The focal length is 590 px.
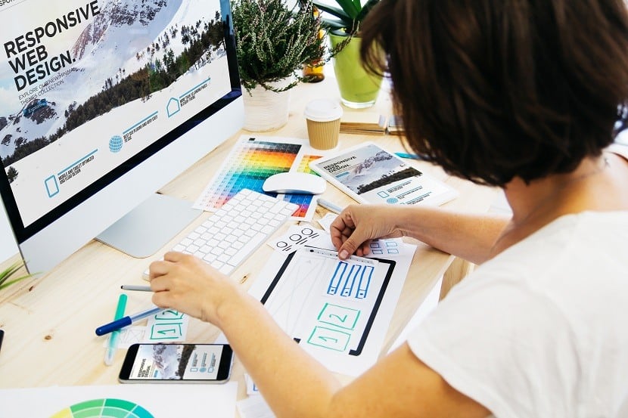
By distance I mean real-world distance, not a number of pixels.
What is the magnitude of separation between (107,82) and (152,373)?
451 mm

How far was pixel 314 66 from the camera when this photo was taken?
1.52 m

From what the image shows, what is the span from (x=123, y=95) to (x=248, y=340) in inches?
18.2

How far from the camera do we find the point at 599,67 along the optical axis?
0.61 m

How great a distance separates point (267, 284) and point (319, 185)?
32 cm

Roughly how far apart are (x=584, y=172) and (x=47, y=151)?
0.72 meters

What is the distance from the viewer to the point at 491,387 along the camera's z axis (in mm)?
596

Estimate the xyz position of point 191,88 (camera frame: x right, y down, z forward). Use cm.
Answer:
(-23, -22, 110)

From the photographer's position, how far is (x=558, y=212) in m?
0.69

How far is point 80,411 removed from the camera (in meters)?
0.75

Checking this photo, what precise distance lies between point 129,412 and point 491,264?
481 mm

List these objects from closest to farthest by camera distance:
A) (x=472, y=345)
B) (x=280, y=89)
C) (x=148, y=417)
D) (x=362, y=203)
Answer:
(x=472, y=345)
(x=148, y=417)
(x=362, y=203)
(x=280, y=89)

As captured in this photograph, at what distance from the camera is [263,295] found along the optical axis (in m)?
0.93

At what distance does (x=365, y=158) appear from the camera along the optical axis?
132 cm

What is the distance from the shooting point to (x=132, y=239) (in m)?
1.07

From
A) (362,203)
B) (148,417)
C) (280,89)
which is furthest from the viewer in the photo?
(280,89)

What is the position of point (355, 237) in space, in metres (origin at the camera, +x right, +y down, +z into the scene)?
(0.07, 0.05, 1.01)

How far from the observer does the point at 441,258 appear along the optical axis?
3.30ft

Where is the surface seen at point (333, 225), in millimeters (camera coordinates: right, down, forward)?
(34, 29, 1043)

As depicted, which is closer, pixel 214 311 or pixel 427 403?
pixel 427 403

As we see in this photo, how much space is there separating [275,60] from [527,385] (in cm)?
97

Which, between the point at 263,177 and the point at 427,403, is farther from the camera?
the point at 263,177

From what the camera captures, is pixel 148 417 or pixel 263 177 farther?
pixel 263 177
